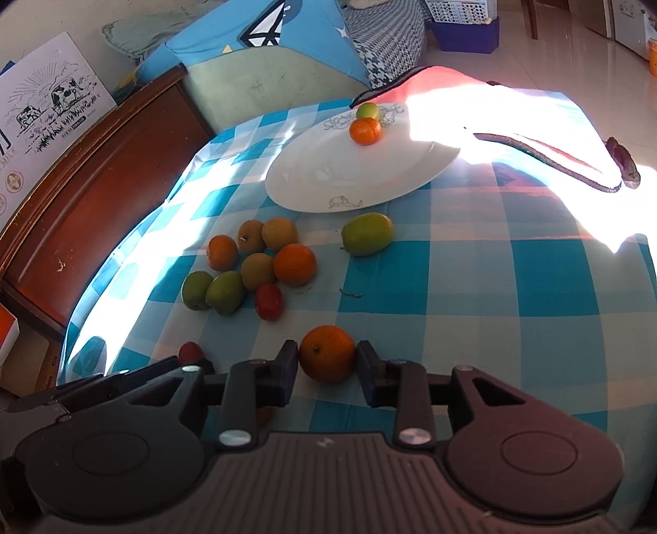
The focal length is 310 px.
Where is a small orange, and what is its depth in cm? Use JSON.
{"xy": [327, 355], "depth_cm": 13.4}
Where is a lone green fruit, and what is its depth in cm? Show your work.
Location: (366, 234)
Endpoints: (343, 242), (393, 226)
Size in the image = √((393 − 343)² + (242 − 226)²) = 52 px
True size ≈ 3.6 cm
Depth = focal length × true size ÷ size in the image = 310 × 3.6 ÷ 52 = 21.5 cm
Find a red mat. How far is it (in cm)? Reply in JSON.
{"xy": [554, 156], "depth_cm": 19.5}
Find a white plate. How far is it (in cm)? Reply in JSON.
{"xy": [329, 181], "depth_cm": 28.2}
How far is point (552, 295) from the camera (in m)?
0.15
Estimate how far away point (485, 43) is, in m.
1.13
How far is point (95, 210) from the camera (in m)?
0.34
